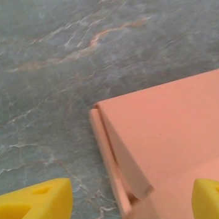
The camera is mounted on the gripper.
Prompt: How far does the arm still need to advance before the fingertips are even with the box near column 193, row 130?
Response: Around 7.9 cm

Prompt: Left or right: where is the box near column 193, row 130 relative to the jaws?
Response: Right

